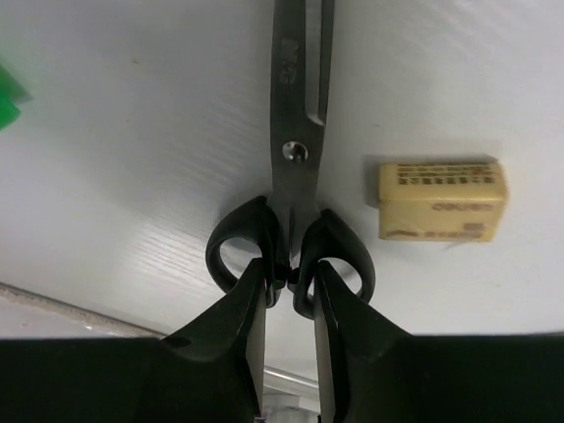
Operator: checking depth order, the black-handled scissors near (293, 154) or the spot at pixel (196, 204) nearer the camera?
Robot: The nearer to the camera, of the black-handled scissors near (293, 154) and the spot at pixel (196, 204), is the black-handled scissors near (293, 154).
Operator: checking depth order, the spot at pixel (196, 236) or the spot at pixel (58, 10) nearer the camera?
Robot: The nearer to the camera, of the spot at pixel (196, 236) and the spot at pixel (58, 10), is the spot at pixel (58, 10).
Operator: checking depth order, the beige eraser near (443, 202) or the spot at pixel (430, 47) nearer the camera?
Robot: The nearer to the camera, of the beige eraser near (443, 202) and the spot at pixel (430, 47), is the spot at pixel (430, 47).
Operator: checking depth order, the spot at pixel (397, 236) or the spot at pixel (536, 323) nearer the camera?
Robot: The nearer to the camera, of the spot at pixel (397, 236) and the spot at pixel (536, 323), is the spot at pixel (397, 236).
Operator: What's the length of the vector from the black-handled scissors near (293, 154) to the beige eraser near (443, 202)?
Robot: The distance from the black-handled scissors near (293, 154) to the beige eraser near (443, 202) is 4.1 cm.
